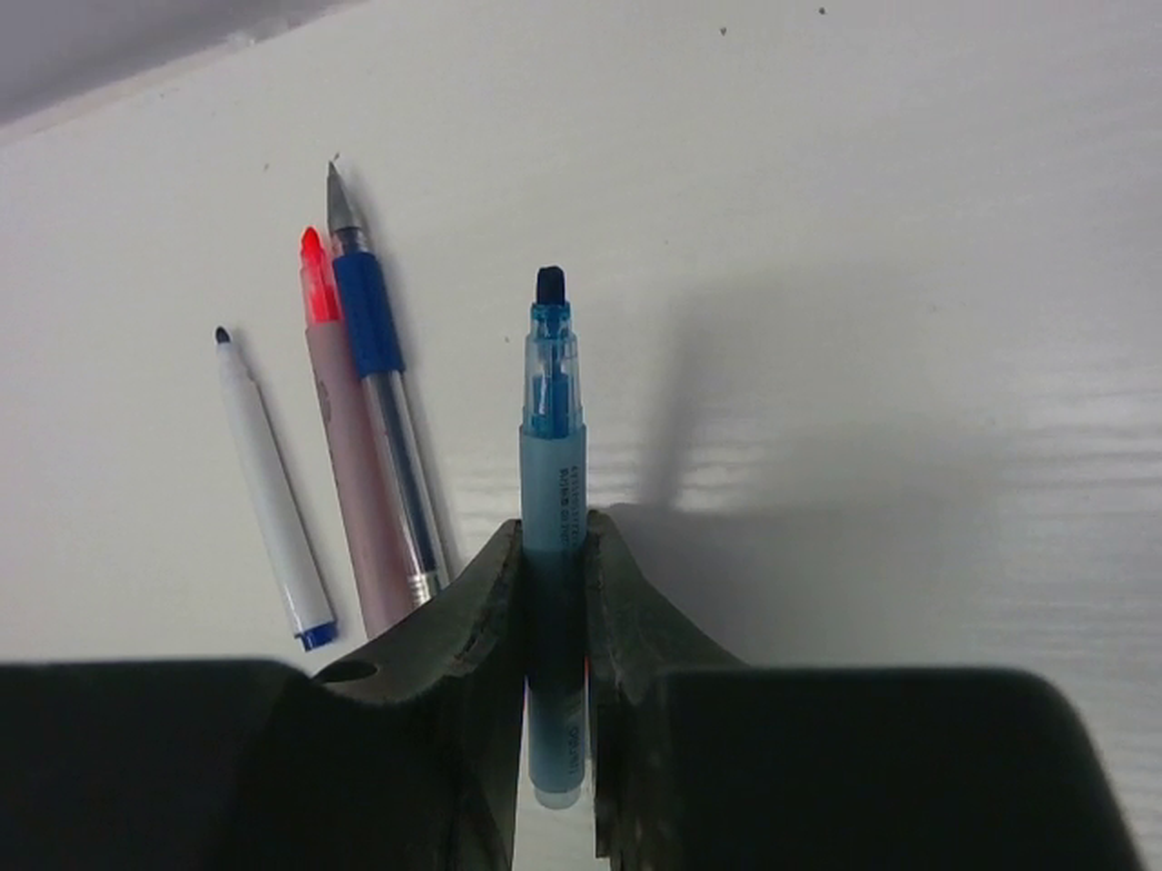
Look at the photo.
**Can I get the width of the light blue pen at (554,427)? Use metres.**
0.010 m.

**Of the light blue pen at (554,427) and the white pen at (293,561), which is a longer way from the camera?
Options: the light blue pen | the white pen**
the white pen

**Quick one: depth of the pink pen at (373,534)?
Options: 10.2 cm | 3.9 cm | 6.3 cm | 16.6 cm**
16.6 cm

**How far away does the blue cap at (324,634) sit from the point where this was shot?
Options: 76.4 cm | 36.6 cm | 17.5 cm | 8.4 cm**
17.5 cm

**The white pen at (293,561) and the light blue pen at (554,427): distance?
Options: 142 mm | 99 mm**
99 mm

